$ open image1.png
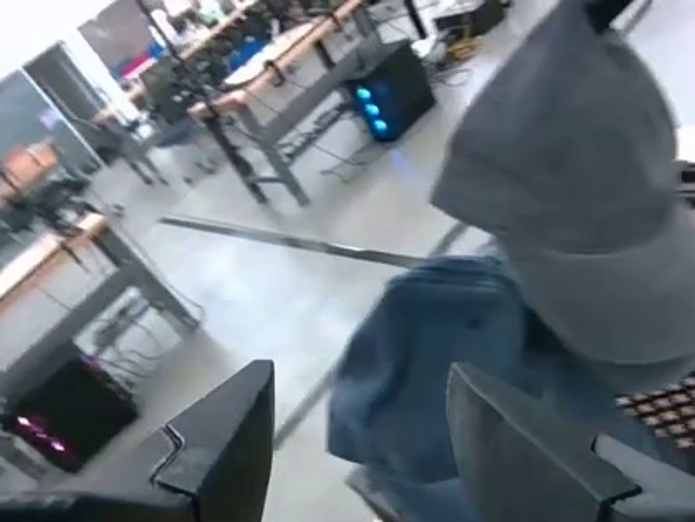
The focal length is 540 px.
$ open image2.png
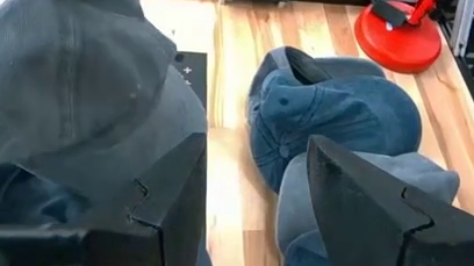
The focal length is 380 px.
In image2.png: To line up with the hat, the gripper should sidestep right.
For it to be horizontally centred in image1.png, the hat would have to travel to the left.
